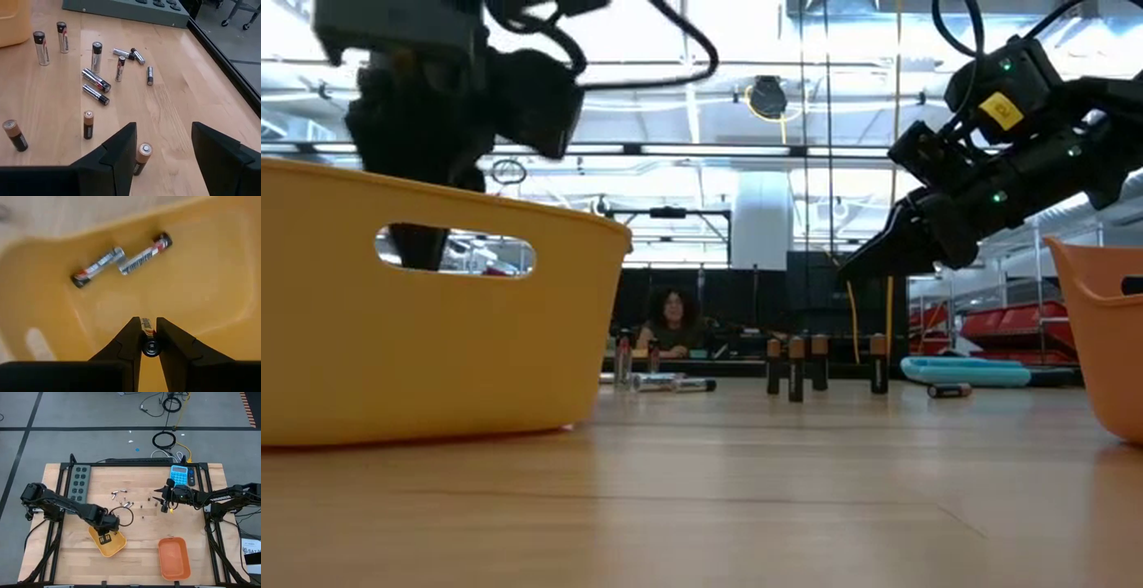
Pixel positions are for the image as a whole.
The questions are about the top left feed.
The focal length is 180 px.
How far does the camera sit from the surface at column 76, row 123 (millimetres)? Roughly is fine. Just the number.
223
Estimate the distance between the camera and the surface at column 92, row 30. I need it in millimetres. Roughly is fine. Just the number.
386
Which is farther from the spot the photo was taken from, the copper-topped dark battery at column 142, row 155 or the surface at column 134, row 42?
surface at column 134, row 42
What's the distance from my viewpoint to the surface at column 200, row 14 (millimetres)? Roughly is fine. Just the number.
3300
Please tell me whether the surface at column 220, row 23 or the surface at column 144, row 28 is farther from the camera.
surface at column 220, row 23
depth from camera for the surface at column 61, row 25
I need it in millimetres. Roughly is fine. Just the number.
281
